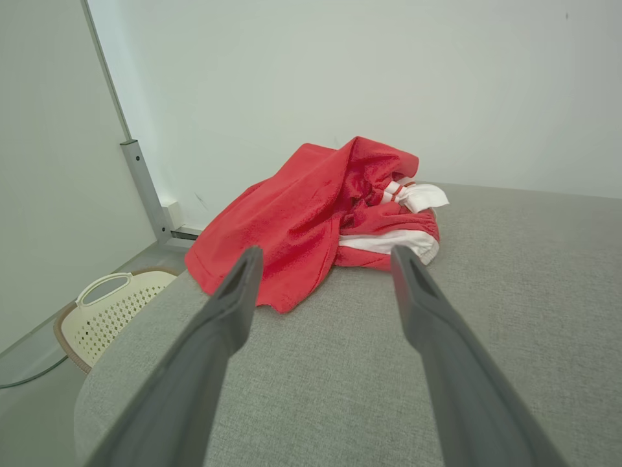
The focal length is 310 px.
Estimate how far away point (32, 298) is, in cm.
65.6
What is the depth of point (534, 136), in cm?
57.8
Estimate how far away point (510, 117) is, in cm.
57.8
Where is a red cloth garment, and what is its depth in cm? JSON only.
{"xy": [324, 205], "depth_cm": 31.5}
